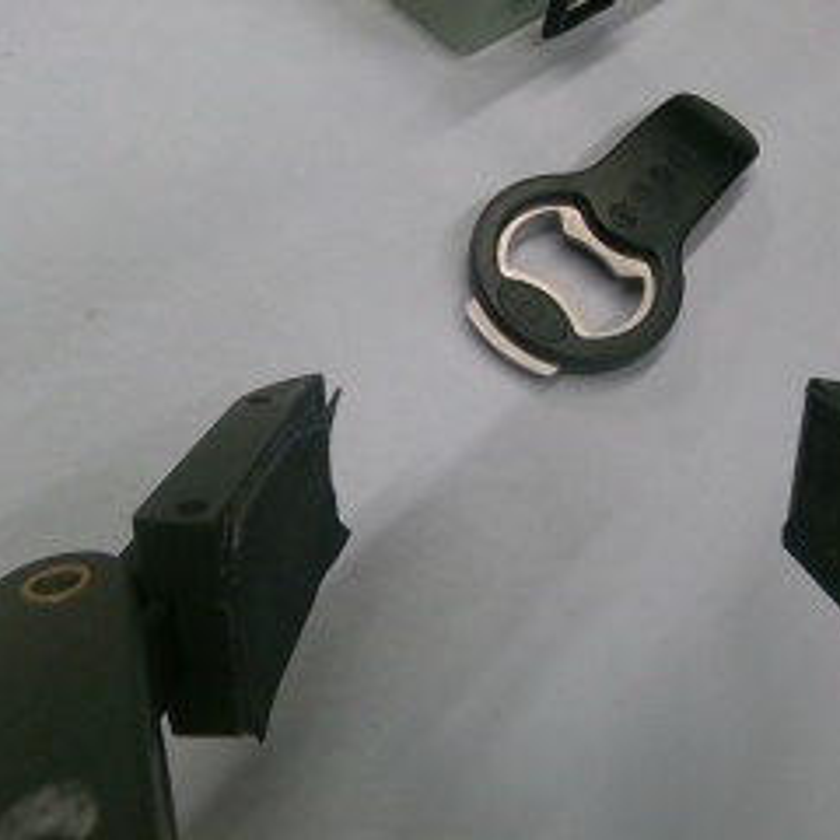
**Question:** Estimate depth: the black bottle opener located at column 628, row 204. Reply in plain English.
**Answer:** Looks like 17.1 centimeters.

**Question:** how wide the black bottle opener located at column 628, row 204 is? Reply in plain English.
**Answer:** Approximately 4.0 centimeters.

